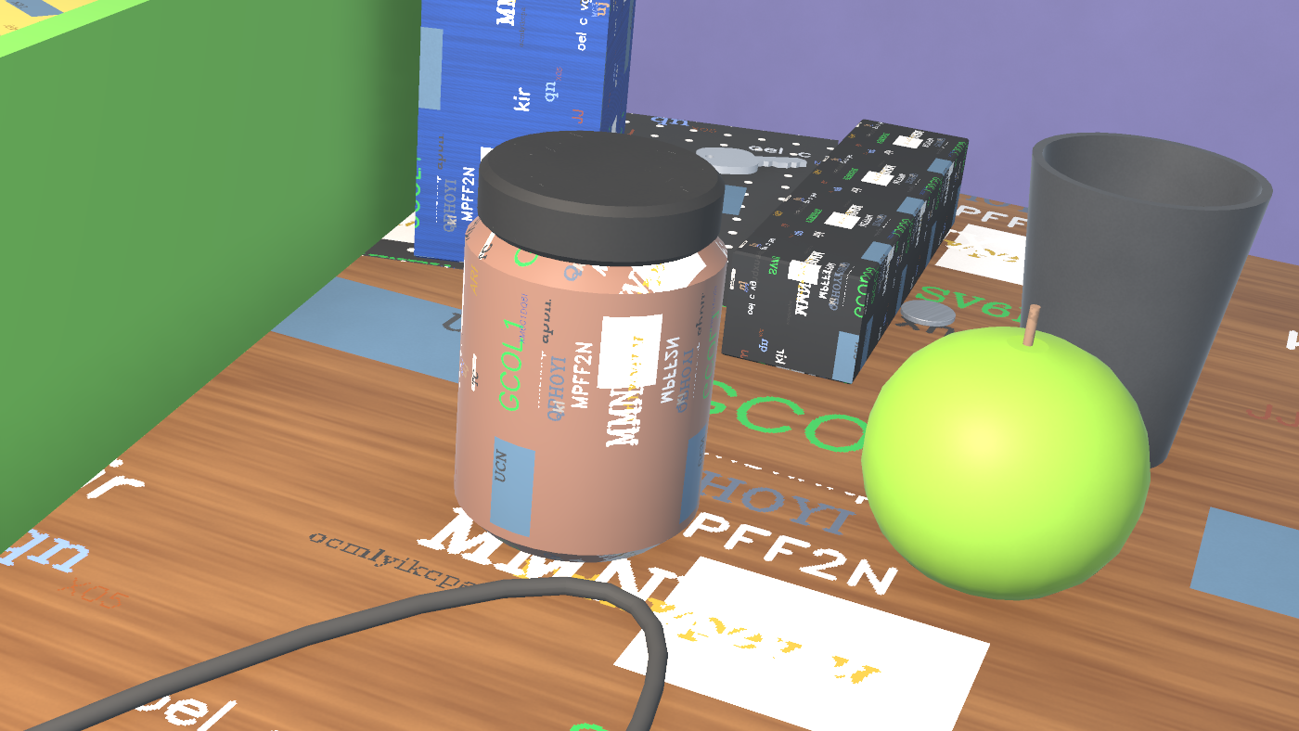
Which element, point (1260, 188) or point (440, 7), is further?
point (440, 7)

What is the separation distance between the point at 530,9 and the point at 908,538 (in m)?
0.243

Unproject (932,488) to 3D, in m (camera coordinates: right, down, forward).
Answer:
(0.068, 0.029, 0.399)

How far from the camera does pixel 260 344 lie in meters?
0.526

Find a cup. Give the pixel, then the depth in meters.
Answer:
(1138, 259), 0.462 meters

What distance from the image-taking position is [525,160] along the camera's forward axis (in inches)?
16.05

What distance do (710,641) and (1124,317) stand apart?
161 mm

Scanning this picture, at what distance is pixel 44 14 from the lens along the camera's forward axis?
59.3 centimetres

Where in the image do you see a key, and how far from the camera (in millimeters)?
(743,160), 726 millimeters

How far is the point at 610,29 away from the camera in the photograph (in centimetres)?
56.9

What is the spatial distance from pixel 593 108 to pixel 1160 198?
189mm

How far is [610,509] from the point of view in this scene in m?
0.414

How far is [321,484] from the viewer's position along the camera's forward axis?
0.450 m

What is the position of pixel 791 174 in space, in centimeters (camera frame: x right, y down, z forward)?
(6.2, -8.3, 72.6)

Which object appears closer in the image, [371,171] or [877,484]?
[877,484]

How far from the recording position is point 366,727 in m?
0.359

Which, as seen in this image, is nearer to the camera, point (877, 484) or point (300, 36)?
point (877, 484)

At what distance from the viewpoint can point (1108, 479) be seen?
39.5cm

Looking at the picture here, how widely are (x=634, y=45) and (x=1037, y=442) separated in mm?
758
